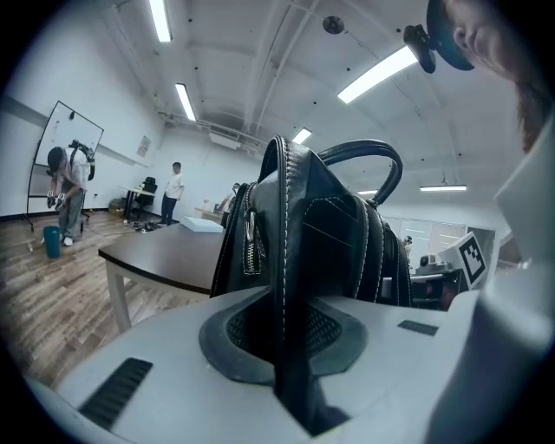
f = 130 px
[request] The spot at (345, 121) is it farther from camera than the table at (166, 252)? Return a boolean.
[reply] True
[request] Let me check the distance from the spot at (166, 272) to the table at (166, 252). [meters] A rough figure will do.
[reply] 0.2 meters.
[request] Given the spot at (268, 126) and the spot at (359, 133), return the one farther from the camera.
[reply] The spot at (268, 126).
